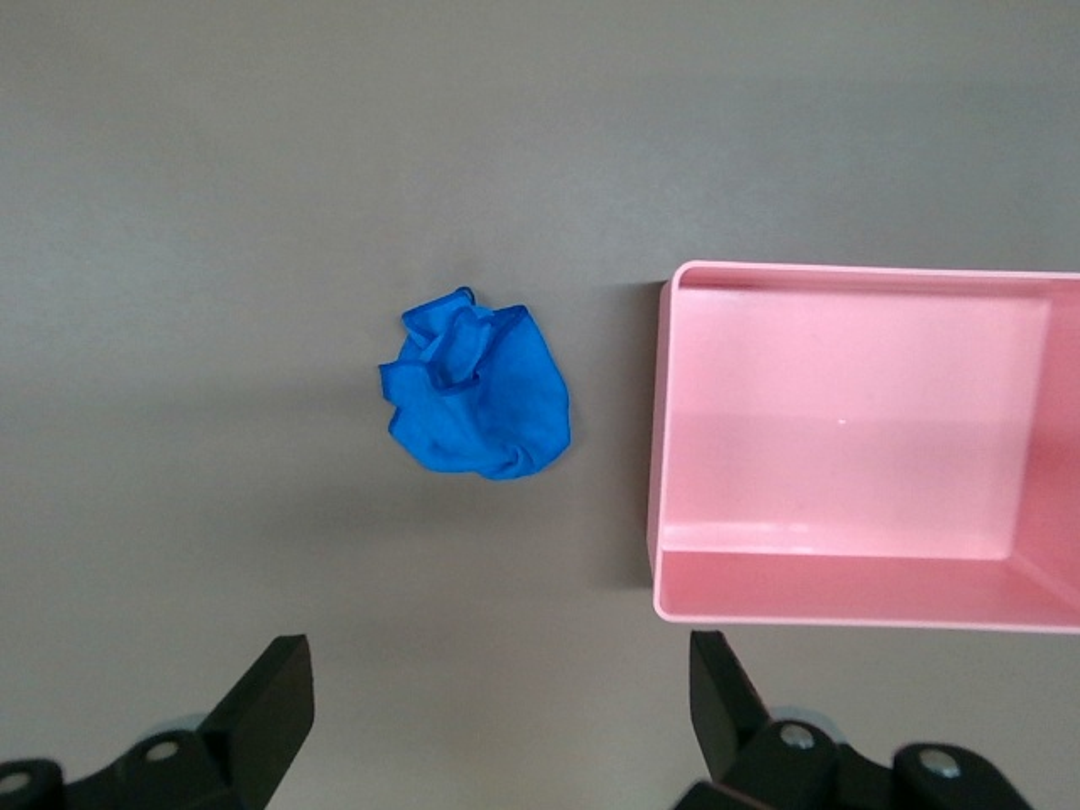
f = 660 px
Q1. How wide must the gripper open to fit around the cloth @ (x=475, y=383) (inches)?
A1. Best guess: 5.6 in.

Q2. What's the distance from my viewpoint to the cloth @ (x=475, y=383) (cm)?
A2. The cloth @ (x=475, y=383) sits about 49.8 cm away.

